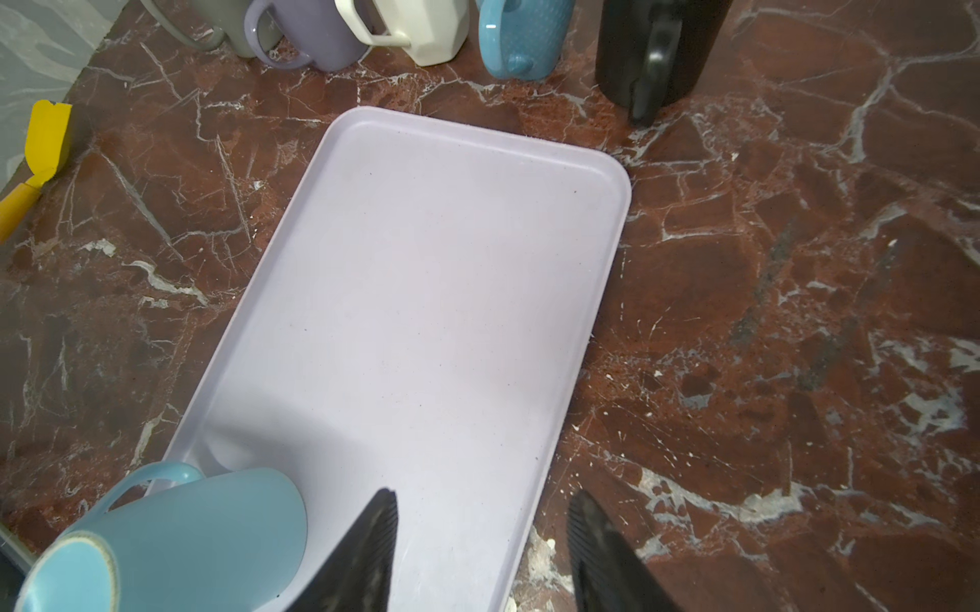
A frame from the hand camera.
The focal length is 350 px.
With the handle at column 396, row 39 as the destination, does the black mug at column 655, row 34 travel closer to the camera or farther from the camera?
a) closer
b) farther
b
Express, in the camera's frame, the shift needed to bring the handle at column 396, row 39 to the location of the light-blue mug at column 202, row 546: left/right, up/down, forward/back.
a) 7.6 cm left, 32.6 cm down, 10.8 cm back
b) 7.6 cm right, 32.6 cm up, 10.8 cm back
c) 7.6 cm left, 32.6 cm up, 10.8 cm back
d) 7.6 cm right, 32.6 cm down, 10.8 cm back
a
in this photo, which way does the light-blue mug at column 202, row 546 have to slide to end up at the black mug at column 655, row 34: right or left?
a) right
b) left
a
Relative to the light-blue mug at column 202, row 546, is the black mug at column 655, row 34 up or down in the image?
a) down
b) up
b
